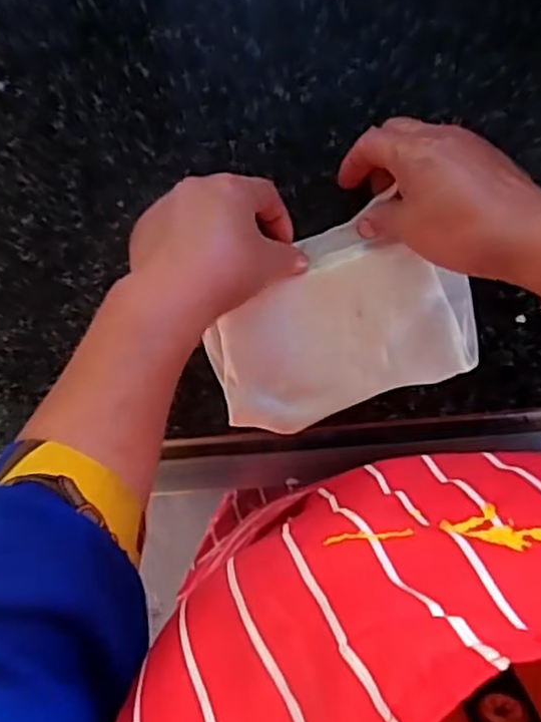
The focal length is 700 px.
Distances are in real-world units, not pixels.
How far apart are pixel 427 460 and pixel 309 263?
0.543 feet

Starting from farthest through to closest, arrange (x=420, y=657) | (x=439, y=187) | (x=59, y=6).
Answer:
(x=59, y=6), (x=439, y=187), (x=420, y=657)

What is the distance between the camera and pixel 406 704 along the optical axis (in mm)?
157

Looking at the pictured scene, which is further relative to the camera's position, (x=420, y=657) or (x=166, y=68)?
(x=166, y=68)

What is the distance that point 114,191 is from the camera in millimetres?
473

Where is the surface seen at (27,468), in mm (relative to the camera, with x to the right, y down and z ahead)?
(-105, 46, 299)

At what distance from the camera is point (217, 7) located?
1.501 ft

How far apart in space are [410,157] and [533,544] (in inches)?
8.70

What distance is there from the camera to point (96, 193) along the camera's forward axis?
18.64 inches

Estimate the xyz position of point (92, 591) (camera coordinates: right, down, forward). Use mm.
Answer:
(-73, 93, 289)

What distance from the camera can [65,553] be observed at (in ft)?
0.940

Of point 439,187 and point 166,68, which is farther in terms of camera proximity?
point 166,68

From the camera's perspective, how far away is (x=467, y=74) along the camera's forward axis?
46.2 cm

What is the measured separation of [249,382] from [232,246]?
0.118m

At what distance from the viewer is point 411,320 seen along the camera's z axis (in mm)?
473

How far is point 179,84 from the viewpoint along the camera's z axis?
0.463 meters

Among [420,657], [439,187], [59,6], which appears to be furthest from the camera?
[59,6]

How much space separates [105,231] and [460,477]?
288 mm

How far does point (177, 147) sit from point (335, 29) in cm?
13.1

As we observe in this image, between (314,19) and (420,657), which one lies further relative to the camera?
(314,19)

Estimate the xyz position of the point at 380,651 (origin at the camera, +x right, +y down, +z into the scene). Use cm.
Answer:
(2.5, 6.7, 17.4)

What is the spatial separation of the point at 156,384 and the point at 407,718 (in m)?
0.208

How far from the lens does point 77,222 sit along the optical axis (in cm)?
47.4
